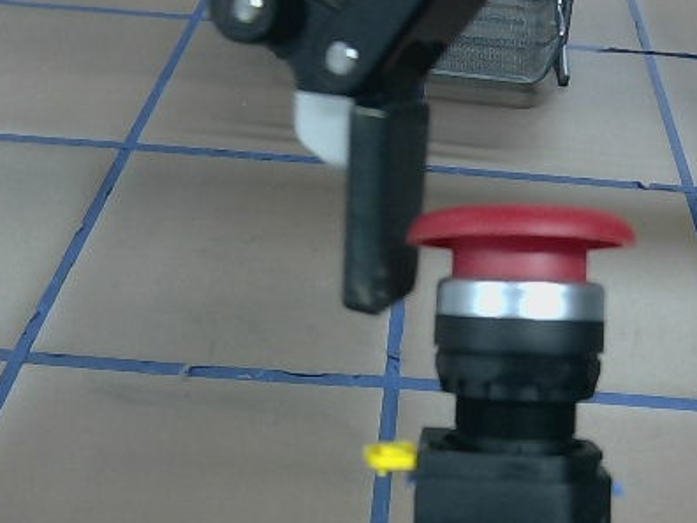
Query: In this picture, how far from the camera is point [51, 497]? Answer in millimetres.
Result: It's roughly 466 millimetres from the lens.
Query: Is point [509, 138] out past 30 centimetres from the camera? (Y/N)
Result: Y
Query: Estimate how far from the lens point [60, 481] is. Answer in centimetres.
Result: That's 47.4 centimetres.
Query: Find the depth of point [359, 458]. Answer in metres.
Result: Roughly 0.481 metres from the viewpoint.
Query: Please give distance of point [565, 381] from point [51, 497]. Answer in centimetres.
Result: My estimate is 40.9 centimetres.
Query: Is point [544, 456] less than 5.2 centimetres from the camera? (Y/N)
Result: N
